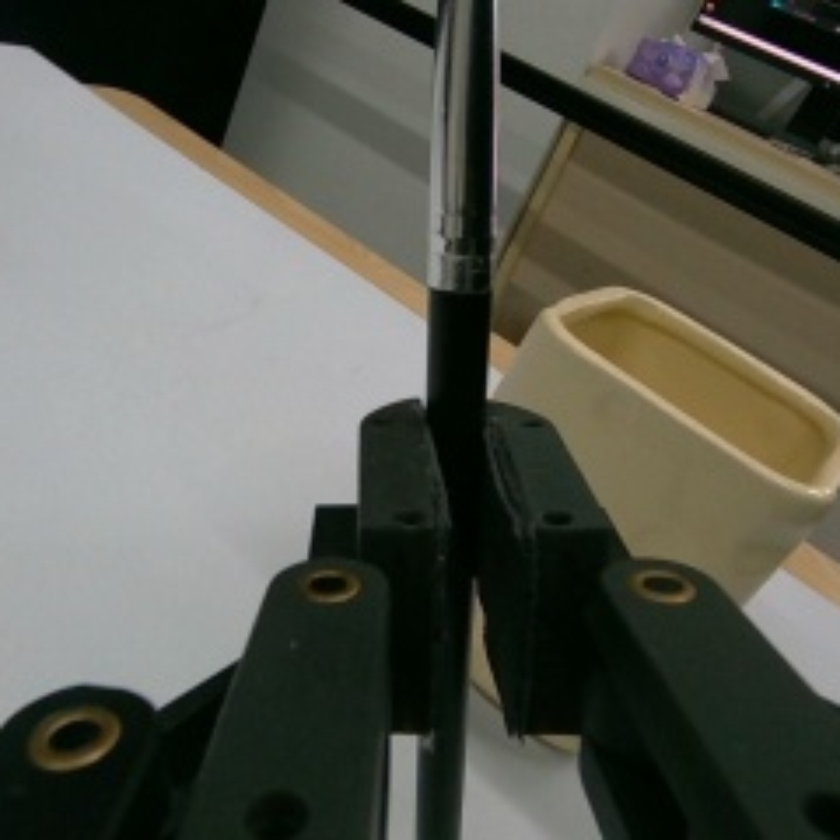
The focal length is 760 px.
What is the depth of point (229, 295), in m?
0.379
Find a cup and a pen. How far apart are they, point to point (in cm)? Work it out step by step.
Cup: at (677, 435), depth ≈ 17.0 cm
Pen: at (460, 211), depth ≈ 7.8 cm
Gap in the image plane ≈ 6.3 cm
Depth gap = 17.0 − 7.8 = 9.2 cm
Total distance = √(gap in the image plane² + depth gap²) = √(6.3² + 9.2²) = 11.2 cm
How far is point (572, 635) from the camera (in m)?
0.069
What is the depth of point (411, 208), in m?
1.596
